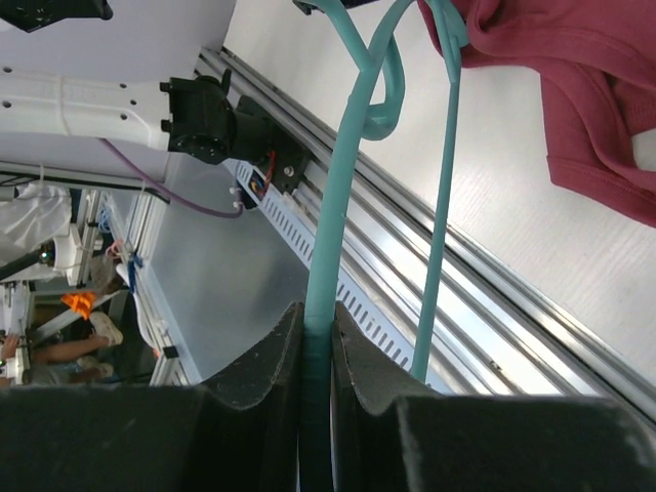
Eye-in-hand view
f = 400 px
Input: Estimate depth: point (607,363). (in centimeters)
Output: about 27.3 cm
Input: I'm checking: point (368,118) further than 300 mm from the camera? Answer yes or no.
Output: no
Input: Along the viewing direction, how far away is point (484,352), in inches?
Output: about 13.3 in
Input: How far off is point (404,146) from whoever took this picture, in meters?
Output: about 0.400 m
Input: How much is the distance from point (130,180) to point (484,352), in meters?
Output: about 0.746 m
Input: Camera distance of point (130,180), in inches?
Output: about 31.8 in
